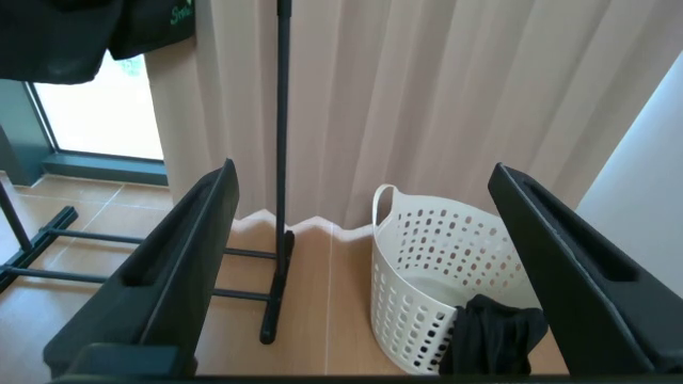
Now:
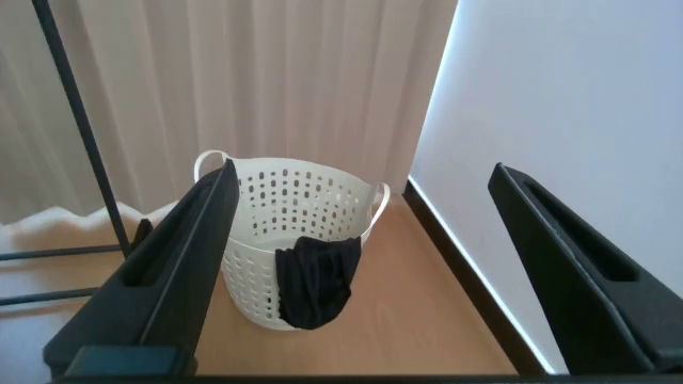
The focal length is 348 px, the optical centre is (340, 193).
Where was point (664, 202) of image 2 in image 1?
out of view
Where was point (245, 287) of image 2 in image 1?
[404, 329]
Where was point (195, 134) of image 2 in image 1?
[356, 161]
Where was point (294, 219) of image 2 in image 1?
[438, 259]
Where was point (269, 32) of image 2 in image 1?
[455, 72]
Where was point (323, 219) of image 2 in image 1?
[473, 266]
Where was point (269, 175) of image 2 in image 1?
[427, 213]
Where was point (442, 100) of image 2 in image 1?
[626, 160]
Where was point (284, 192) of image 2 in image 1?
[436, 232]
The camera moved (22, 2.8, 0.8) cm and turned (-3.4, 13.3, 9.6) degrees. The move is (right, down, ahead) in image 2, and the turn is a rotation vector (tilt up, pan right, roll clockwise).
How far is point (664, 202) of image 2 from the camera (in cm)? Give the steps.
In image 1: out of view, so can't triangulate
Depth ≈ 58.3 cm
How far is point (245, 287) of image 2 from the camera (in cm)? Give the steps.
In image 1: (404, 329)
Lens distortion: small
Corrected for the turn = (404, 329) rotated by (3.4, -13.3, -9.6) degrees = (342, 298)
Parallax in x = 342 − 245 = 97 px
Pixels from centre = 342 − 340 = 2 px
Depth = (focal length × move right − pixels from centre × move ahead) ÷ parallax = (348 × 22 − 2 × 0.8) ÷ 97 = (7656 − 1.6) ÷ 97 = 7654.4 ÷ 97 = 78.9 cm
